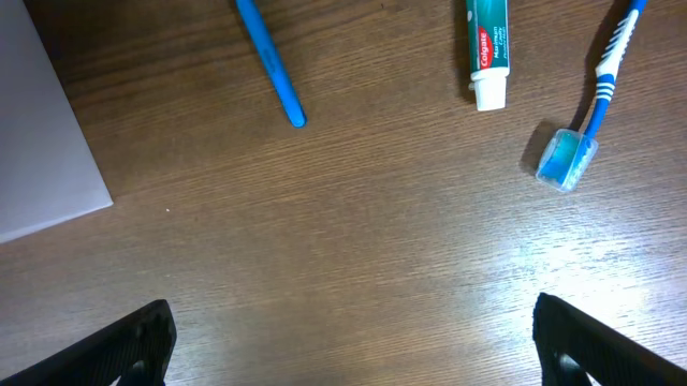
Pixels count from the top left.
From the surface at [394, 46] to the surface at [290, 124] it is 8.7cm.
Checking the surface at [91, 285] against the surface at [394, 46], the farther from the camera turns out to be the surface at [91, 285].
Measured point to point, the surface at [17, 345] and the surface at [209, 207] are 22.5cm apart.
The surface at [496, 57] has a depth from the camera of 20.3cm.
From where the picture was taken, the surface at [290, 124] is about 24.5cm away.
